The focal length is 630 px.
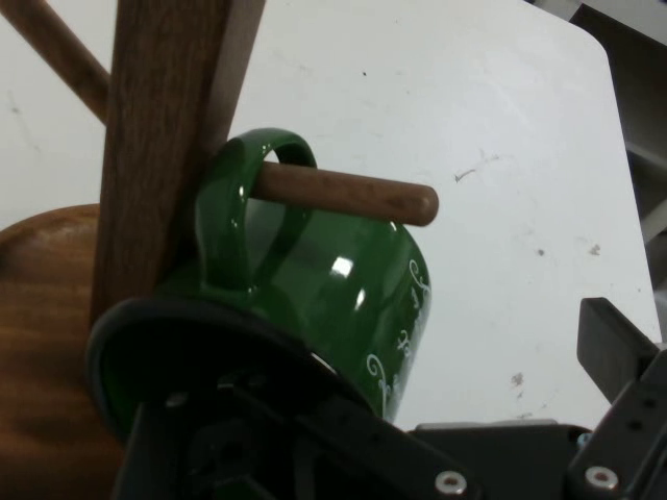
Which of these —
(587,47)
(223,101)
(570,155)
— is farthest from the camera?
(587,47)

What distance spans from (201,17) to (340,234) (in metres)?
0.074

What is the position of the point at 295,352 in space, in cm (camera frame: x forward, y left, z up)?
(14.8, 0.9, -2.4)

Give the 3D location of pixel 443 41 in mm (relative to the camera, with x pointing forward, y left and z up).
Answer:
(504, -87, 166)

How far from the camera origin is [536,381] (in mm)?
343

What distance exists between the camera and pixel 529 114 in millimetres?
489

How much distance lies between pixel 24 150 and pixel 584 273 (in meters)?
0.332

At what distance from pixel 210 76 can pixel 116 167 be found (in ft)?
0.131

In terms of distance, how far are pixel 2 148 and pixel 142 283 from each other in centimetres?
17.4

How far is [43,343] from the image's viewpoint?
24.9cm

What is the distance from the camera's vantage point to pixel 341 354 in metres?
0.155

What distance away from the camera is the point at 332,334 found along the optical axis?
0.516 feet

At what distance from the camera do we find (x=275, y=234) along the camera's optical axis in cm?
16.9

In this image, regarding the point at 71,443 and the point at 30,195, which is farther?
the point at 30,195

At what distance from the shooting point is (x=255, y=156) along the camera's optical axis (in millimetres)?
154

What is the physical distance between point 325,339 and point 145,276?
58 millimetres

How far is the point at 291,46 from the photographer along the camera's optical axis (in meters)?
0.432

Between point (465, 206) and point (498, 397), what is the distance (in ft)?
0.422

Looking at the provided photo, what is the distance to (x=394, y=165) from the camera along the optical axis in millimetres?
402

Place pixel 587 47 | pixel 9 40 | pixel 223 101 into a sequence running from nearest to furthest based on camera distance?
pixel 223 101, pixel 9 40, pixel 587 47

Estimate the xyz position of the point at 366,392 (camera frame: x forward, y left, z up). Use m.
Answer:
(0.156, -0.008, -0.035)

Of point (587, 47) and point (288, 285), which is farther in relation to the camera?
point (587, 47)

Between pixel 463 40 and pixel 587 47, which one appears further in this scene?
pixel 587 47
